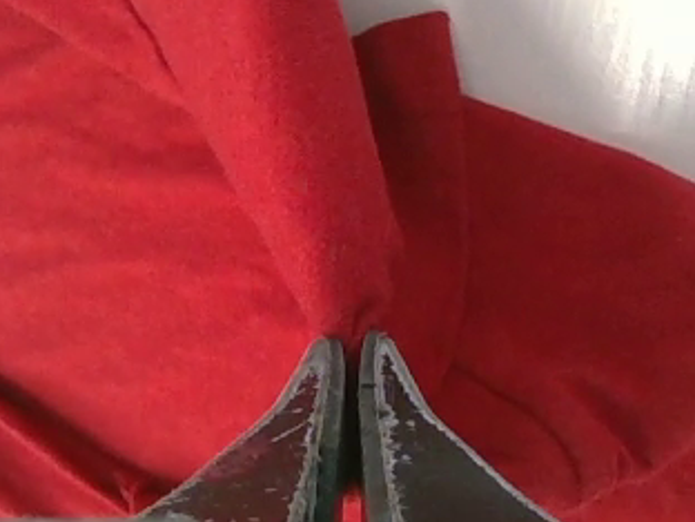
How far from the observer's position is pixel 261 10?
0.181 meters

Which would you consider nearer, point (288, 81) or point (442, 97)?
point (288, 81)

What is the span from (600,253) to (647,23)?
0.167 ft

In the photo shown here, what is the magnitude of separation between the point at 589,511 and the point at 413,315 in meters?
0.064

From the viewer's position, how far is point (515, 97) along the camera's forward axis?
0.652 feet

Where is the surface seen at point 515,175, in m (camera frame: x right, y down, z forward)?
(0.039, -0.020, 0.202)

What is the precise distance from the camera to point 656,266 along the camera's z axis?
0.614 ft

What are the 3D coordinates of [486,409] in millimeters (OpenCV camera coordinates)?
(35, 37, 216)

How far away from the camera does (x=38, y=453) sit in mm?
351

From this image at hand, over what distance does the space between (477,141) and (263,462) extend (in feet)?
0.424

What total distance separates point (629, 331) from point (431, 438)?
109mm

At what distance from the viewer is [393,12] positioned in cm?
20.9

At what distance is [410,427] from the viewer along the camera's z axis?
10.2 centimetres

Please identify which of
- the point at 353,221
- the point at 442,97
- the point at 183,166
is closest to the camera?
the point at 353,221

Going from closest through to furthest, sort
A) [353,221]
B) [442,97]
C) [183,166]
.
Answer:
1. [353,221]
2. [442,97]
3. [183,166]

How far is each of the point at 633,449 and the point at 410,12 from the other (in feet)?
0.373

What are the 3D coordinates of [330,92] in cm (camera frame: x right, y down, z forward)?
(-0.3, -3.5, 18.2)

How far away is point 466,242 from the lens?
21.1cm

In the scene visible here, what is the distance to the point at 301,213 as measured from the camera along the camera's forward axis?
179 mm

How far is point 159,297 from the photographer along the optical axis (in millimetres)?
294

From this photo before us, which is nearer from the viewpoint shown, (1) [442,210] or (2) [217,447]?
(1) [442,210]

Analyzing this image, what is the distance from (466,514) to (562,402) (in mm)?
133

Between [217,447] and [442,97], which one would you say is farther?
[217,447]
